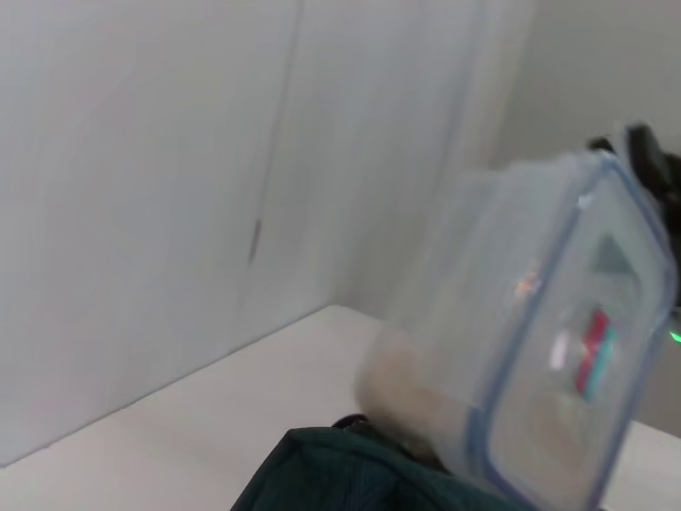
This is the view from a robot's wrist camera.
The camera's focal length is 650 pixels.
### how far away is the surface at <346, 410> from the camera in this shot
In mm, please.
It's 613 millimeters away.

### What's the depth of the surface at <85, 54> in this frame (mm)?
I'd estimate 364 millimeters.

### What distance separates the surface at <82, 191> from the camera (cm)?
Roughly 39.7 centimeters from the viewpoint.

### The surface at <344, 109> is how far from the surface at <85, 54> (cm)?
roughly 36.7 centimeters

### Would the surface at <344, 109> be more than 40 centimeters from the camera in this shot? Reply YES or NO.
YES

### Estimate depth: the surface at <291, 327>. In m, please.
About 0.770 meters.

